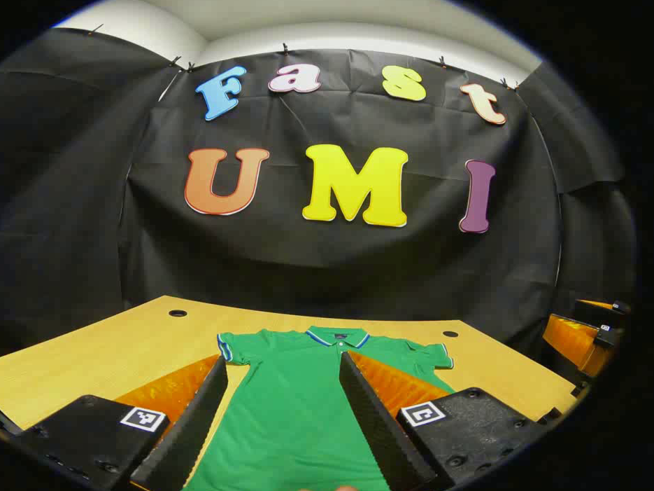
The point at 441,129: how much farther than the green polo shirt at 288,415? (Unit: inches) No need to be exact. -> About 18 inches.
I'd like the distance from the camera to the point at 141,149. (Unit: inches) No need to be exact. -> About 25 inches.
Tell me the distance from the camera to the point at 228,156. (Unit: inches) No need to be exact. -> About 29 inches.
Less than 10 inches from the camera: is that where the point at 413,151 is? -> No.
Can you tell how far the point at 227,242 is from the camera? (Unit: inches) No need to be exact. -> About 28 inches.
How far from the camera would you say the point at 138,223 is? (Unit: inches) No need to be exact. -> About 26 inches.
how far away is the green polo shirt at 288,415 from the point at 441,129
(Unit: inches) No need to be exact. -> About 42 inches.
